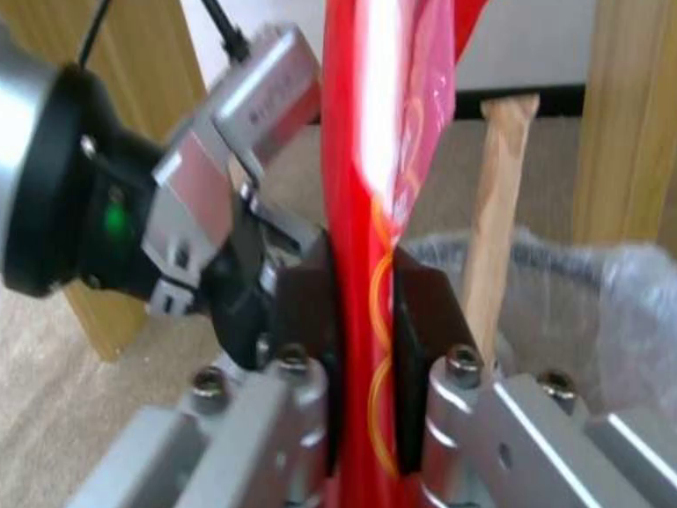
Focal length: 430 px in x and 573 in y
(1) I'd like to know the distance between point (165, 38) and point (56, 359). In metres, please. Reply in plain English.
Solution: Around 0.477 m.
(2) What is the distance between the camera and point (165, 38), in metres? Reply in plain English.
Solution: Somewhere near 0.701 m.
(3) which is deeper point (459, 126) or point (111, 373)
Reply in plain English.
Solution: That's point (459, 126).
(4) What's the z-distance of point (20, 12) from the camera, in metres? Reply in plain English.
Solution: It's roughly 0.498 m from the lens.
(5) What's the range from the camera to point (542, 190), in metres? Reply in plain English.
Solution: Somewhere near 0.726 m.
